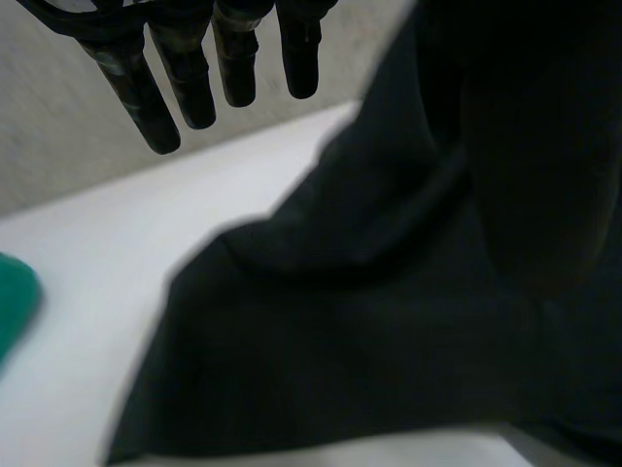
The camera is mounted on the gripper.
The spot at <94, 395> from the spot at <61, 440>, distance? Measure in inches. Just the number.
1.2
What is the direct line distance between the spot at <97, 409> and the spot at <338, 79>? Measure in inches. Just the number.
28.1
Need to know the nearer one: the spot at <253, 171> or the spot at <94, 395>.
spot at <94, 395>
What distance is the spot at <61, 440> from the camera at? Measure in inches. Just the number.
9.5
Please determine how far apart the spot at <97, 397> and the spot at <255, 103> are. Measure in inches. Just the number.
22.6
